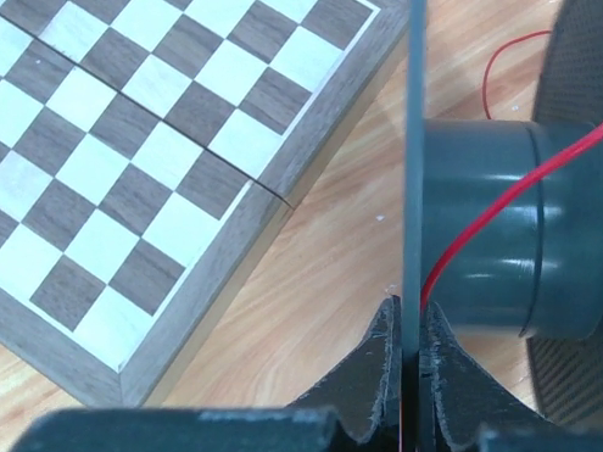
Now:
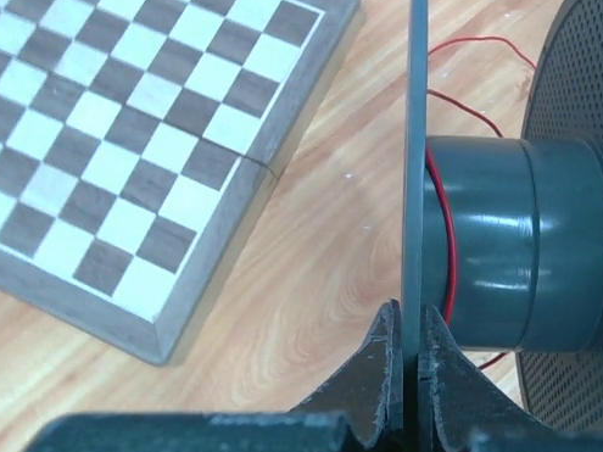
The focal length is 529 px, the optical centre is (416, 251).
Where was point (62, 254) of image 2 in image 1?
[21, 269]
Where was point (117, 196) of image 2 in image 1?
[96, 207]
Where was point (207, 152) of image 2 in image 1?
[211, 169]
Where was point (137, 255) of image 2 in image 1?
[110, 285]
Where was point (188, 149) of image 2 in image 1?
[188, 161]
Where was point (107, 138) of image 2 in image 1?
[94, 131]
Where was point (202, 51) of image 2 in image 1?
[223, 38]
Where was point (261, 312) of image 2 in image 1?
[251, 370]
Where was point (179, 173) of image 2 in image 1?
[174, 190]
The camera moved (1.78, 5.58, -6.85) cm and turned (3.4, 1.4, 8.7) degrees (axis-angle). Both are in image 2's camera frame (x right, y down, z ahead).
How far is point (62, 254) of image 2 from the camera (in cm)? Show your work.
In image 1: (21, 269)
Lens distortion: too large to triangulate
Depth ≈ 33.8 cm
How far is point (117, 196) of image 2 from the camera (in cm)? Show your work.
In image 1: (96, 207)
Lens distortion: small
With the camera's turn undone = (96, 207) rotated by (-3.4, -1.4, -8.7) degrees = (78, 289)
Disparity in y = 289 − 196 = 93 px
Pixels from centre = 289 − 251 = 38 px
Depth = (focal length × move down − pixels from centre × move ahead) ÷ disparity = (529 × 5.58 − 38 × (-6.85)) ÷ 93 = (2951.82 − (-260.3)) ÷ 93 = 3212.12 ÷ 93 = 34.5 cm
